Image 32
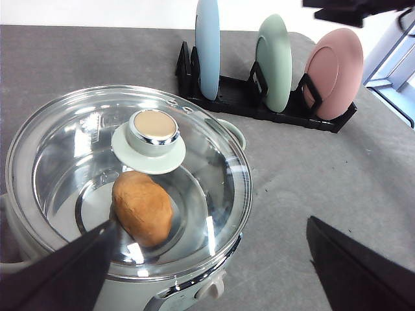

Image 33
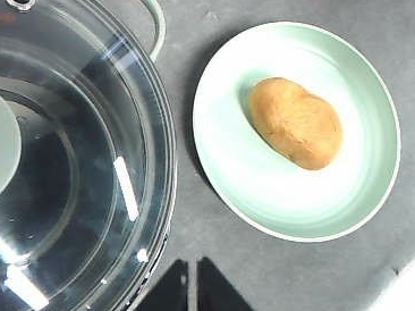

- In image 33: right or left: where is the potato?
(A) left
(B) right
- B
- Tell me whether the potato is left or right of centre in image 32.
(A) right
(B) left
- B
